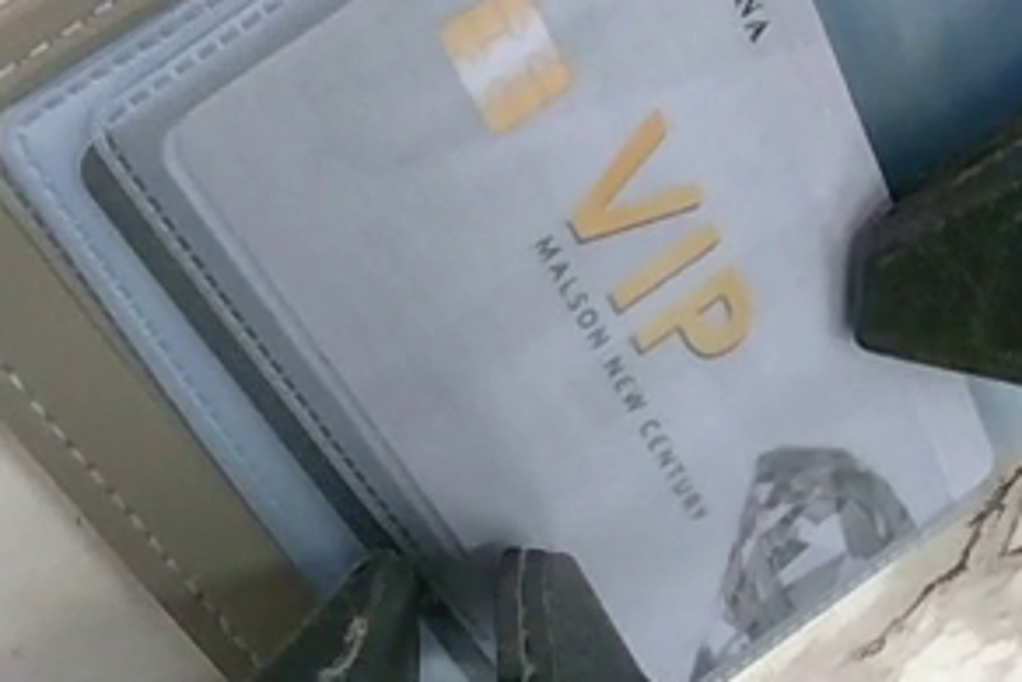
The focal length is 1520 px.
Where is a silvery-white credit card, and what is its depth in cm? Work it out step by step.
Location: (505, 201)
Edge pixels: (317, 452), (863, 131)
Size in pixels = sqrt((863 - 317)^2 + (452 - 131)^2) = 633 px
True size: about 6.1 cm
Distance = focal length * true size / size in pixels = 1520 * 6.1 / 633 = 14.6 cm
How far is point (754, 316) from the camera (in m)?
0.151
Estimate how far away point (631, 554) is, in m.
0.155
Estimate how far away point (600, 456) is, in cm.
14.9
